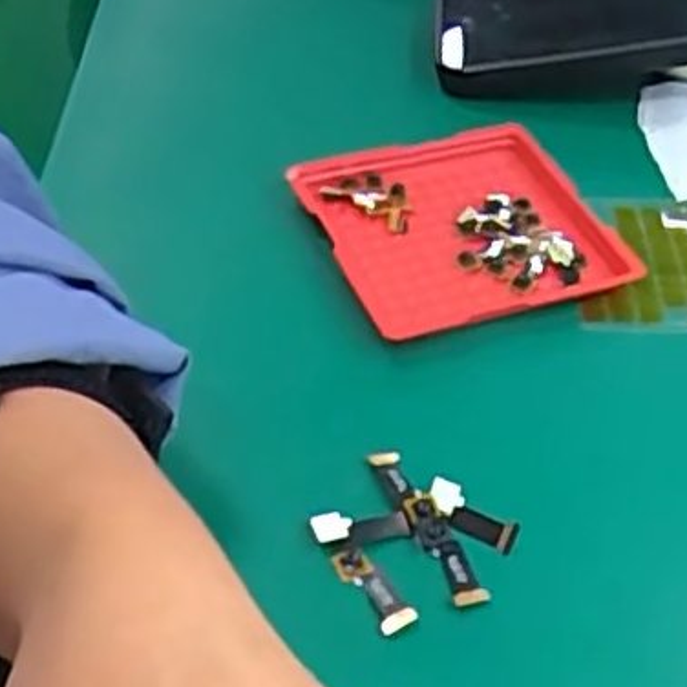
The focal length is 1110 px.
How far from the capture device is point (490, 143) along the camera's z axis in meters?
0.443

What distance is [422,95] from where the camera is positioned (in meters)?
0.477

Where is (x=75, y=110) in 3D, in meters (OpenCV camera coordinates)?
(-0.114, -0.100, 0.492)

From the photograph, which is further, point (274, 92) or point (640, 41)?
point (274, 92)

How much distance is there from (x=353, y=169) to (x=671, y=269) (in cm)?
12.4

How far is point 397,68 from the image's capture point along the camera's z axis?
49.4 cm

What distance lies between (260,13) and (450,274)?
206 millimetres

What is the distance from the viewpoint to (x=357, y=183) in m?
0.418

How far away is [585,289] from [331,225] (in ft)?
0.310

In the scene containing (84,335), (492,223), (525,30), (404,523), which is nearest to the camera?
(84,335)

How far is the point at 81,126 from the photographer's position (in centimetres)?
48.4

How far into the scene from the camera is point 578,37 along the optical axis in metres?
0.453

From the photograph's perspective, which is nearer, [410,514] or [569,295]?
[410,514]

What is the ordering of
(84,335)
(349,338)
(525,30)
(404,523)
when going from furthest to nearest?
(525,30) > (349,338) > (404,523) > (84,335)

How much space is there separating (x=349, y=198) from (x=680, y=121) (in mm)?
154

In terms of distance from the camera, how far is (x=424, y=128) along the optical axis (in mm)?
462

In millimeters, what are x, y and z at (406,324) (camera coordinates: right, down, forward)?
(22, -6, 372)

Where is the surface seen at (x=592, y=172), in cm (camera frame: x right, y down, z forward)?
(10.4, -7.1, 45.7)

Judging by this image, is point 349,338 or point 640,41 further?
point 640,41

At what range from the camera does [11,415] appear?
0.247 metres

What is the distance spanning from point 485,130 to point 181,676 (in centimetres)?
31.3

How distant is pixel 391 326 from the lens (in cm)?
37.3

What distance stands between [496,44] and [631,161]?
0.249ft
